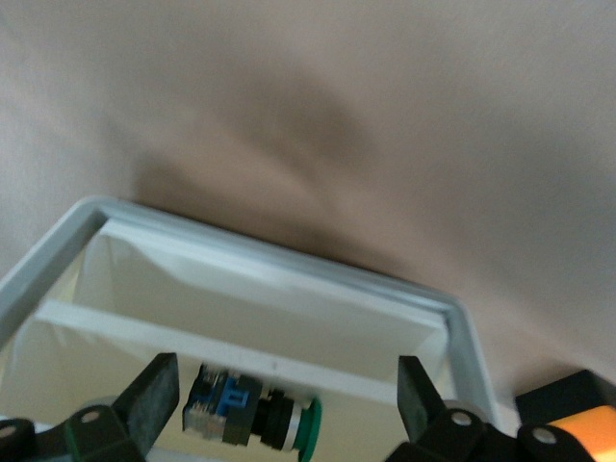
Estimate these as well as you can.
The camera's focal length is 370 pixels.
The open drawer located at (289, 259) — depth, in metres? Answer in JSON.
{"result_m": 0.269}
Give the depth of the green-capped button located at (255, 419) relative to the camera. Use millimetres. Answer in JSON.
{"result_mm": 219}
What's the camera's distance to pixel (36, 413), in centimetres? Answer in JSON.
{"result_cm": 21.8}
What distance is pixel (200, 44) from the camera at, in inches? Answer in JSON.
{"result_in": 7.5}
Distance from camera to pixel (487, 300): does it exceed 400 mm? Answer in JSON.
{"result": false}
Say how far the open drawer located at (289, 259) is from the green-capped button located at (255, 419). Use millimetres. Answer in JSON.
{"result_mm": 105}
